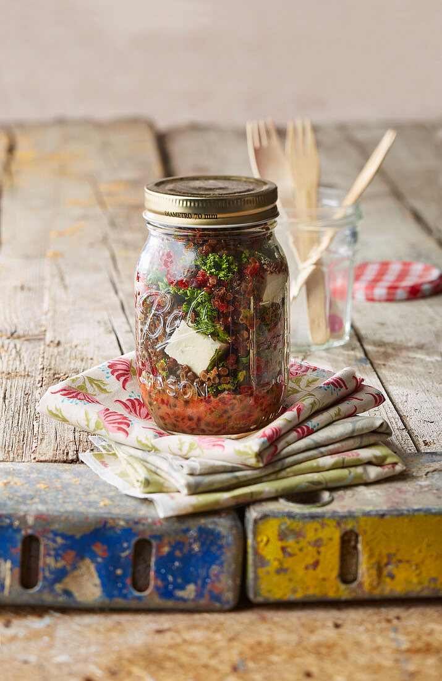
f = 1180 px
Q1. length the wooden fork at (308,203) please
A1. 16 centimetres

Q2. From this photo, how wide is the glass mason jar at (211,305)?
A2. 8 centimetres

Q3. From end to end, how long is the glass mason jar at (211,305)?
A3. 13 centimetres

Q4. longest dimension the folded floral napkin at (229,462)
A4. 19 centimetres

